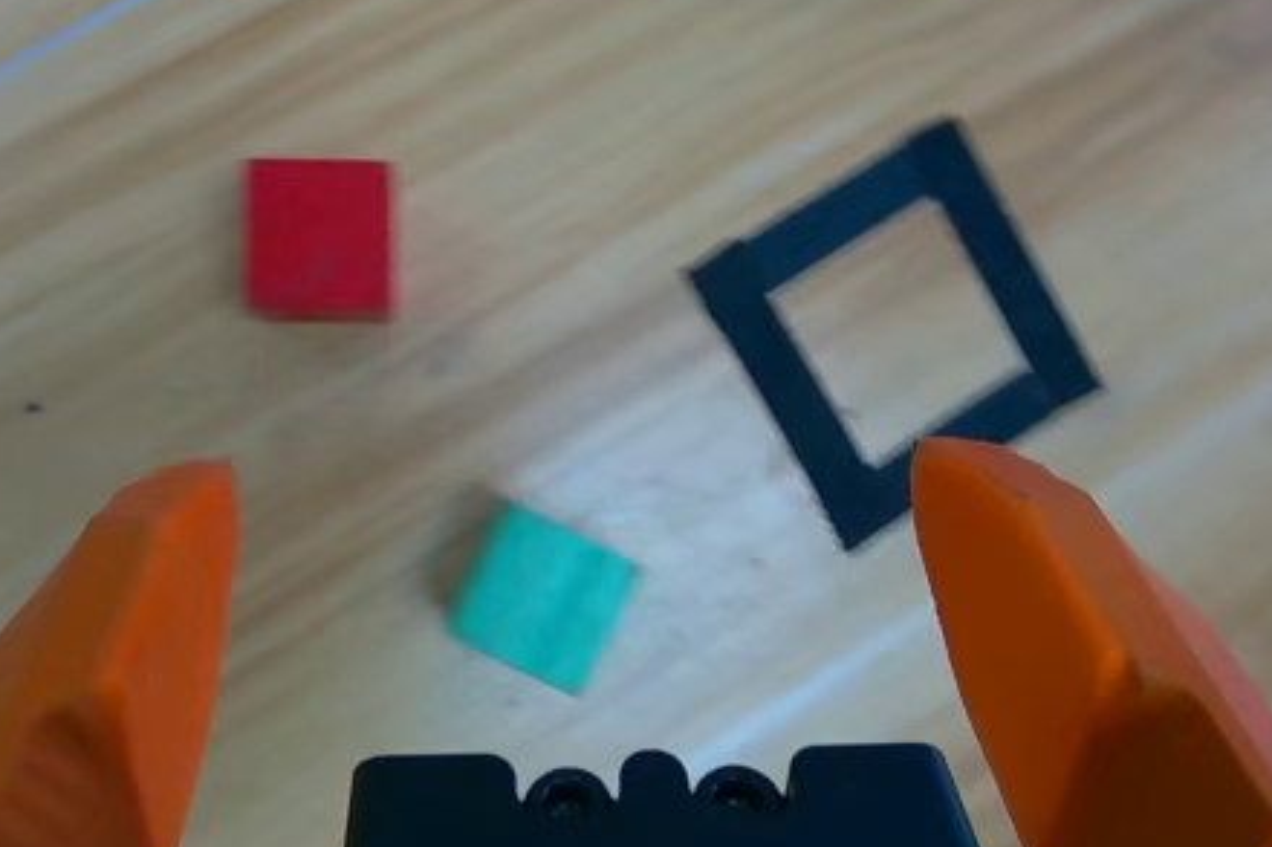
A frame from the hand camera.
Question: How wide should I open the fingers to get around the red cube located at (319, 215)?
Answer: 3.8 cm.

Question: Grasp planning: width of the teal-green cube located at (544, 594)?
Answer: 4.1 cm.

